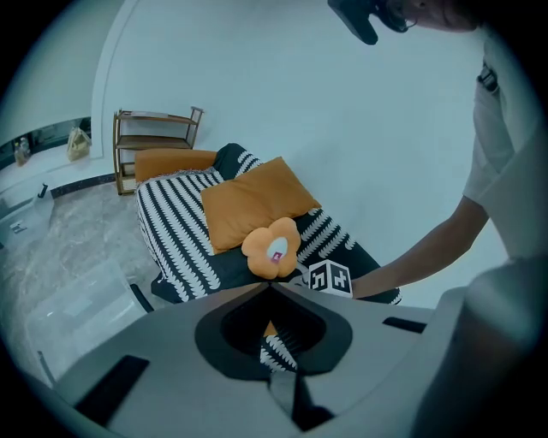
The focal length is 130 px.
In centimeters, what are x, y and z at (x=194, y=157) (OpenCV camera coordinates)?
(-51.0, -40.4, 73.8)

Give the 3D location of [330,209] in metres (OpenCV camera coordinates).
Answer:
(0.317, -0.053, 0.669)

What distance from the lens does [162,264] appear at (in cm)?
41.1

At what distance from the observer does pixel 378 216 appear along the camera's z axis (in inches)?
21.41

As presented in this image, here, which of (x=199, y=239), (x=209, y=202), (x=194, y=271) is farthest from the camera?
(x=209, y=202)

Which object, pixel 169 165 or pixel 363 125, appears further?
pixel 169 165

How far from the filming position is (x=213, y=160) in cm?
85.7

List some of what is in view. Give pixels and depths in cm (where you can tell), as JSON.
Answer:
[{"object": "larger orange pillow", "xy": [253, 201], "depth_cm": 56.5}, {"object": "flower-shaped orange pillow", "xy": [272, 245], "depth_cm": 52.6}, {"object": "wooden shelf", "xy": [154, 138]}]

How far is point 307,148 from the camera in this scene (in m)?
0.645

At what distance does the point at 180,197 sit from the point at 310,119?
0.820 metres

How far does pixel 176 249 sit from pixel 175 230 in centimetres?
9.3

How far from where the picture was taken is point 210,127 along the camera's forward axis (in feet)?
3.300

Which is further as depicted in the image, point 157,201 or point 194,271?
point 157,201

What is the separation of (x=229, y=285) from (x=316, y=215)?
1.711ft

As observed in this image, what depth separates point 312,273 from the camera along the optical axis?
0.851 ft

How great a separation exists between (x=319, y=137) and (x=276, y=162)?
0.883 ft

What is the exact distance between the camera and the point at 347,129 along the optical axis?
1.678 ft

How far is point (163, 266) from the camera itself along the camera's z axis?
0.409m
